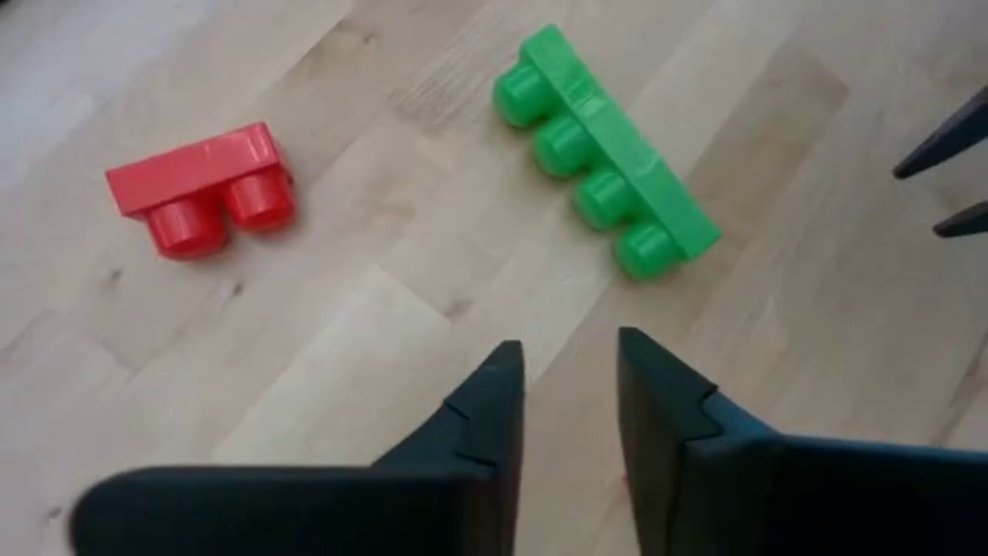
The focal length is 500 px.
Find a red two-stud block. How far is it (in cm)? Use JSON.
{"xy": [173, 190], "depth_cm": 18.1}
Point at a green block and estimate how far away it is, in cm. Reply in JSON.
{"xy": [633, 193], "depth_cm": 21.3}
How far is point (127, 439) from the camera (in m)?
0.19
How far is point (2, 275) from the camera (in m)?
0.19
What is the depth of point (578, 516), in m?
0.21
